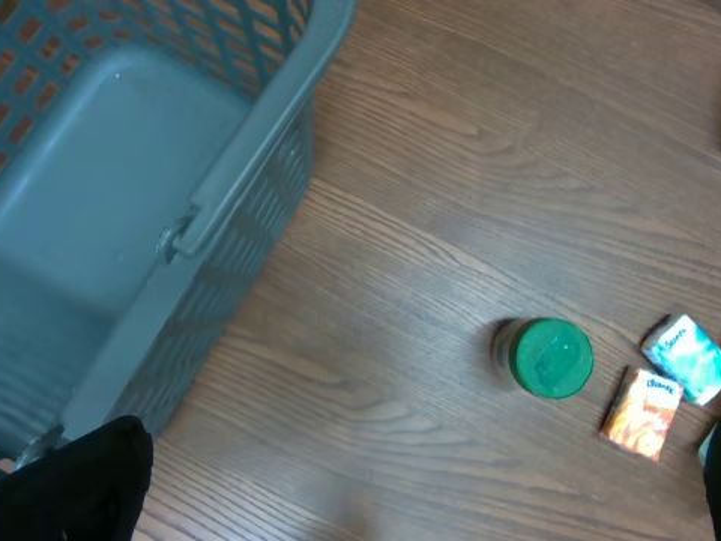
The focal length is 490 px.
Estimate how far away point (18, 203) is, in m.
0.455
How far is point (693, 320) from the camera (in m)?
0.471
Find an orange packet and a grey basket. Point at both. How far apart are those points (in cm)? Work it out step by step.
Orange packet: pixel (640, 418), depth: about 45.3 cm
Grey basket: pixel (122, 155), depth: about 46.7 cm
Offset across the image: about 55.2 cm
Depth offset = 46.7 - 45.3 = 1.4 cm
Straight-line distance = sqrt(offset across the image^2 + depth offset^2) = sqrt(55.2^2 + 1.4^2) = 55.2 cm
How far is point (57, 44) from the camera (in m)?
0.427
